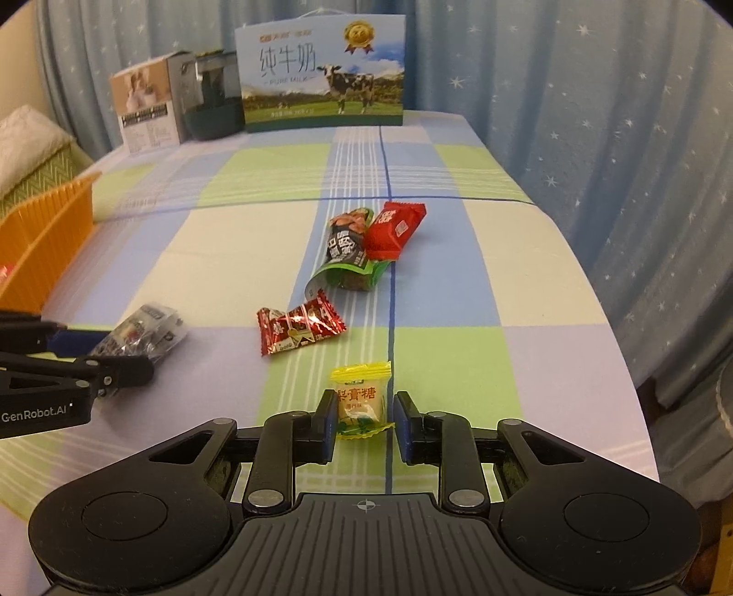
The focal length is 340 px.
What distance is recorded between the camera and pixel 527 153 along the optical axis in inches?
25.69

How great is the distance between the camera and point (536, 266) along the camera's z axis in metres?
0.27

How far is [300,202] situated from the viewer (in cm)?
33.6

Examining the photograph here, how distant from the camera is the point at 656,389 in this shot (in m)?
0.96

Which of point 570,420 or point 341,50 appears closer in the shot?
point 570,420

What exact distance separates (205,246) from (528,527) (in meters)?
0.32

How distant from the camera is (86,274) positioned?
274 millimetres

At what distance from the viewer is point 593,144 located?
55.1 centimetres

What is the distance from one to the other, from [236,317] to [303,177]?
218 mm

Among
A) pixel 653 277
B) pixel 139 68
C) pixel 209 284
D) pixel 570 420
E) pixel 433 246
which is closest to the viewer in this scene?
pixel 570 420

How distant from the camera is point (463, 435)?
3.27 inches

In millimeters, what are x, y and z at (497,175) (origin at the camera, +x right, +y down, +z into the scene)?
(166, -178, 383)

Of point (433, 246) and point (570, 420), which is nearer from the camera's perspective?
point (570, 420)

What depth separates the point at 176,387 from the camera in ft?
0.64

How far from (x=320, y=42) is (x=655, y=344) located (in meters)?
1.13

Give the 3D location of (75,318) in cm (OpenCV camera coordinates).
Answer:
(-26.6, 0.1, 23.3)

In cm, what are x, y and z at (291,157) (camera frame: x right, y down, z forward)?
(-9.9, -21.4, 42.0)

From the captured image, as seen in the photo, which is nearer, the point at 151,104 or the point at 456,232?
the point at 456,232

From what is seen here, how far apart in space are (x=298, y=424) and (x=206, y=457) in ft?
0.10

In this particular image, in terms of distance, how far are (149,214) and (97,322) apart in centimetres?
17.2

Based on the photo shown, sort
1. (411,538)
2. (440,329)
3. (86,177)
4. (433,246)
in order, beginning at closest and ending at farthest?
(411,538) < (440,329) < (433,246) < (86,177)

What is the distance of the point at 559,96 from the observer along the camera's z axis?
0.52 metres

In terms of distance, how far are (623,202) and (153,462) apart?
995 millimetres
